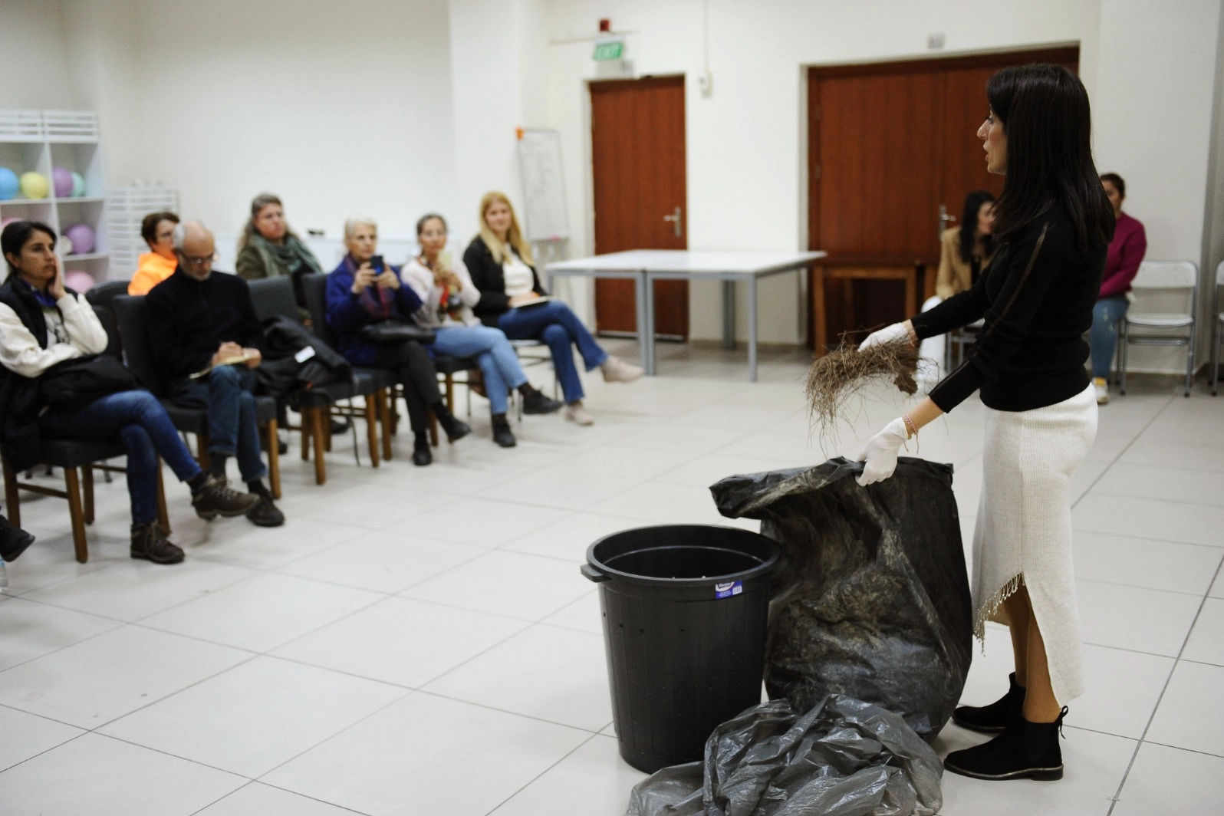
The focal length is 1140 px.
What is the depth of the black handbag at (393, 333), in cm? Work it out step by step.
Edge pixels: (359, 332), (434, 331)
True span ≈ 35.0 cm
Span in the image = √((434 - 359)² + (332 - 331)²) = 75 px
Depth = focal length × true span / span in the image = 1140 × 35.0 / 75 = 532.0 cm
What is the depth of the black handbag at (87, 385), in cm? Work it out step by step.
Edge pixels: (40, 395), (124, 365)
True span ≈ 31.4 cm
Span in the image = √((124 - 40)² + (395 - 365)²) = 89 px
Depth = focal length × true span / span in the image = 1140 × 31.4 / 89 = 402.2 cm
